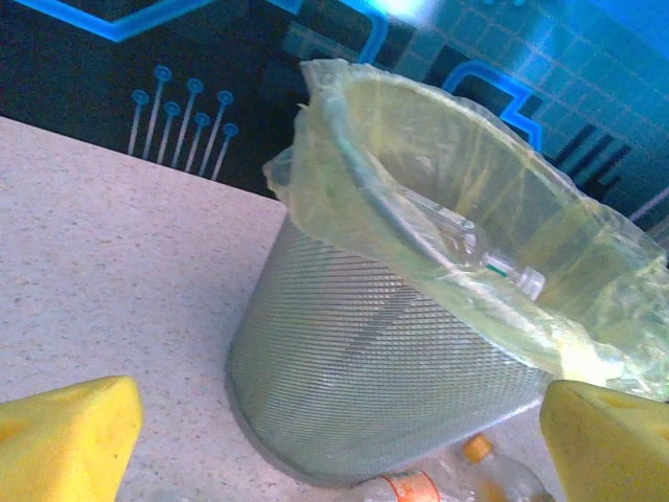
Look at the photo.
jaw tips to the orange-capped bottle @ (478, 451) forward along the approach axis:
21.7 centimetres
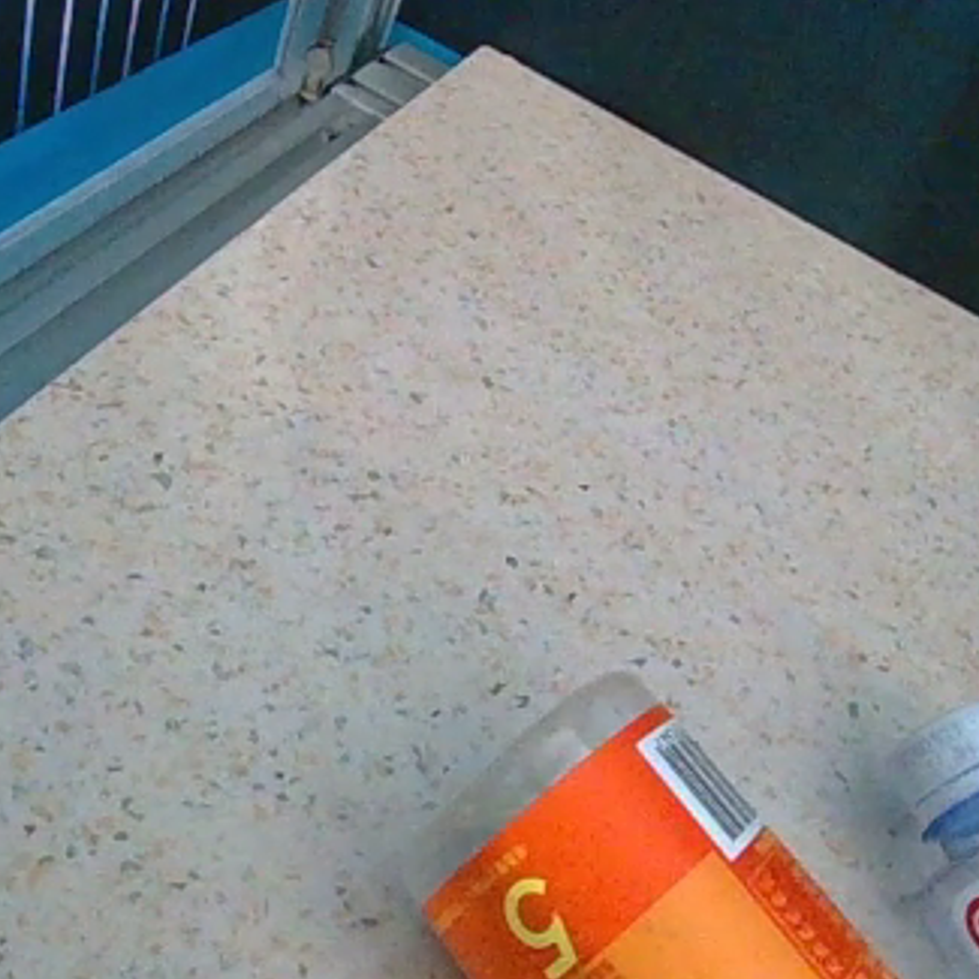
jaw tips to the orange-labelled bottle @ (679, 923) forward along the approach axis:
5.4 centimetres
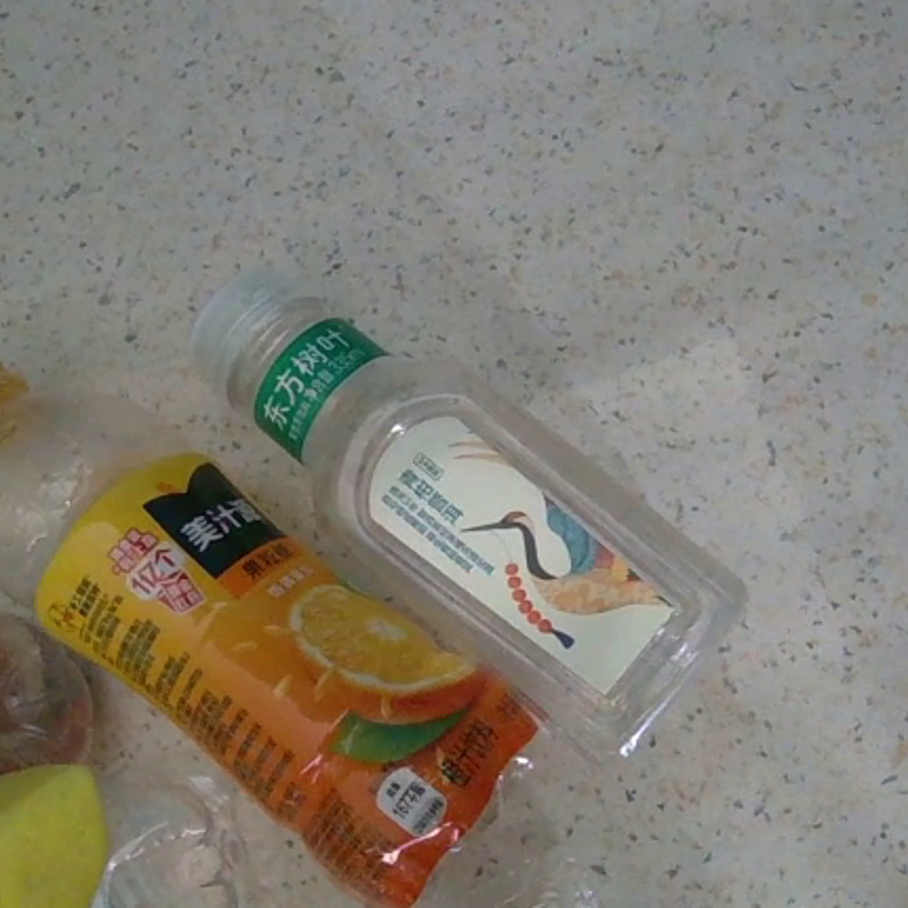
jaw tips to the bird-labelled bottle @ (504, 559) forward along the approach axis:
9.9 centimetres
